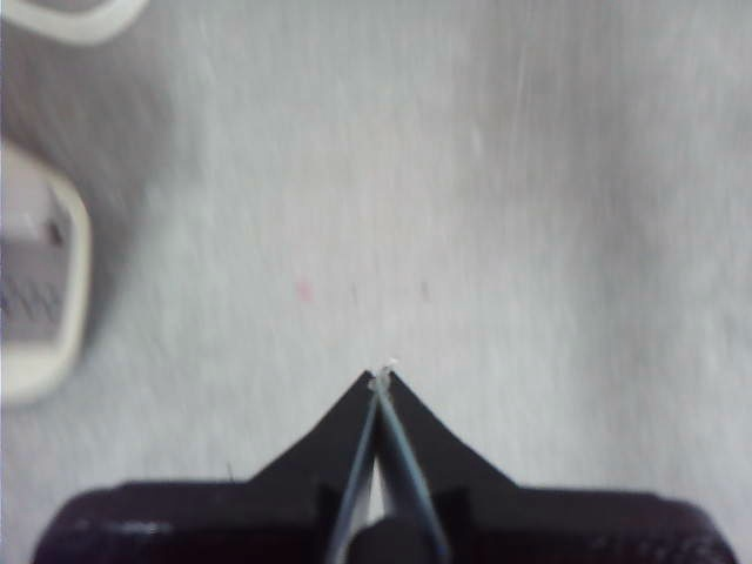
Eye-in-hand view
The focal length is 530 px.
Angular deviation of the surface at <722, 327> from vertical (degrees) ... 90 deg
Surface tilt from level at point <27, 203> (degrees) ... 5 deg
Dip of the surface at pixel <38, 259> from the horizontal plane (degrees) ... 89 deg
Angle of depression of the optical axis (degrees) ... 83 deg
